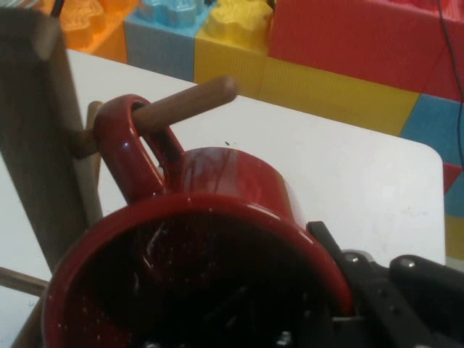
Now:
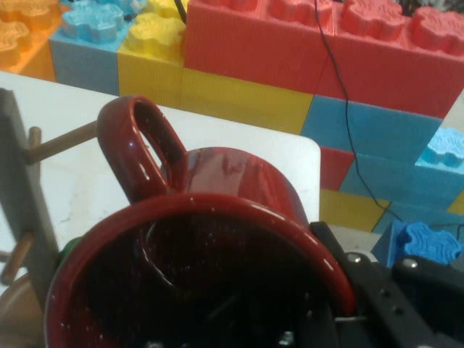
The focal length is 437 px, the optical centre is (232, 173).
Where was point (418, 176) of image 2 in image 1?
out of view
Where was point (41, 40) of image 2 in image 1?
[116, 22]
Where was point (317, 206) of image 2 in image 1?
[441, 233]
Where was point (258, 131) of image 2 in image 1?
[361, 132]
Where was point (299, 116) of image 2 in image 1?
[399, 118]
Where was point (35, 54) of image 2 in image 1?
[109, 35]
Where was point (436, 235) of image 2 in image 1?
out of view
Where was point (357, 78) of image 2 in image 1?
out of view
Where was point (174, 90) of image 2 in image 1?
[254, 82]
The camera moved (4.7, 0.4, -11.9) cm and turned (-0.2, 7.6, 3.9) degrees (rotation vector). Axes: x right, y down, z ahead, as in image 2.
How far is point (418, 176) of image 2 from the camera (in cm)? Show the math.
Same point in image 1: out of view, so can't triangulate
Depth by eye ~ 117.1 cm
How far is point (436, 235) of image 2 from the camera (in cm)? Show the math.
Same point in image 1: out of view, so can't triangulate
Depth by eye ~ 108.5 cm
